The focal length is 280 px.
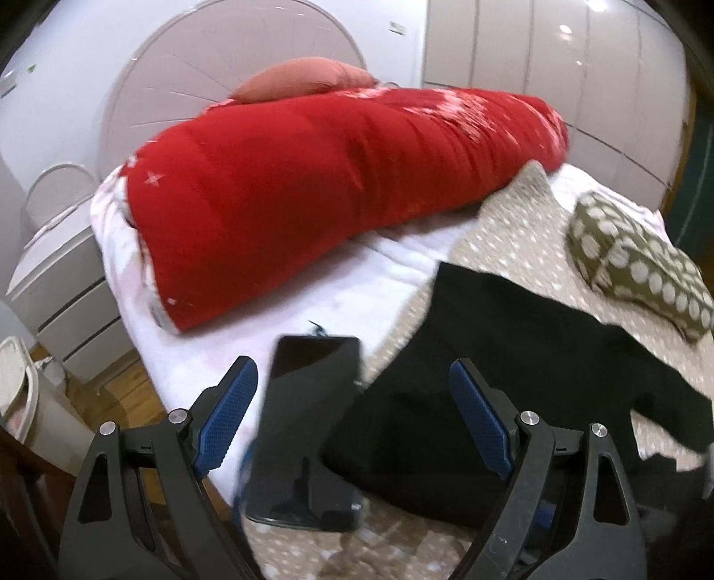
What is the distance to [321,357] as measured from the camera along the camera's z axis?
220 mm

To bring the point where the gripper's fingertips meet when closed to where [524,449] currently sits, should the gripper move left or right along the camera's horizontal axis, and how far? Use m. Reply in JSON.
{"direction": "right", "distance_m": 0.049}

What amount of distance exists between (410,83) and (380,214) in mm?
2073

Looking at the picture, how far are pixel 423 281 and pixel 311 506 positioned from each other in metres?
0.24

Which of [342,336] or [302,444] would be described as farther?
[342,336]

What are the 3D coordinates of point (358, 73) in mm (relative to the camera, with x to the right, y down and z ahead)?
(18, -749, 722)

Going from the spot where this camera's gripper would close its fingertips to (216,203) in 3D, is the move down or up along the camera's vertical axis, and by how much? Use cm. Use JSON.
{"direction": "up", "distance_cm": 10.1}

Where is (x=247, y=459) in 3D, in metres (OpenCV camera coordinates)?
(-0.073, 0.116, 0.156)

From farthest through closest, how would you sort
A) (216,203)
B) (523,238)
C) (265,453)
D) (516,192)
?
(516,192)
(523,238)
(216,203)
(265,453)

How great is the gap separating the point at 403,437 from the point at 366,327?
0.12 m

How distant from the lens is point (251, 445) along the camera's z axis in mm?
165

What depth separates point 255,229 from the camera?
204 millimetres

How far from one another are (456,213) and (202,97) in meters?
1.00

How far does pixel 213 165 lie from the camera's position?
0.17m

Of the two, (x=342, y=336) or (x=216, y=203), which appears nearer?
(x=216, y=203)

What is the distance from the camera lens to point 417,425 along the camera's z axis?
0.17m

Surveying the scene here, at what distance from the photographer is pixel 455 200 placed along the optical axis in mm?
367

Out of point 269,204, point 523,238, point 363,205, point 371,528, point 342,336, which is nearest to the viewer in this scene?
point 371,528

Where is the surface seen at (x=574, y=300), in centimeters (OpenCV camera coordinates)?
(31.1, 1.0, 29.4)

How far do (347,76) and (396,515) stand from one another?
99.6cm

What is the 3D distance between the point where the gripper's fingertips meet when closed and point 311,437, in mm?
81

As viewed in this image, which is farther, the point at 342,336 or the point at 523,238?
the point at 523,238

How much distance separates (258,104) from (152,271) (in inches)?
7.22

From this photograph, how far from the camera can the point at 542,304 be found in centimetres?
24.6

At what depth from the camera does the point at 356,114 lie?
23.0 cm

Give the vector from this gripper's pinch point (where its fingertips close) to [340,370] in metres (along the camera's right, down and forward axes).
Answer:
(-0.010, 0.027, 0.081)

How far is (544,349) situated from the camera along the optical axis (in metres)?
0.22
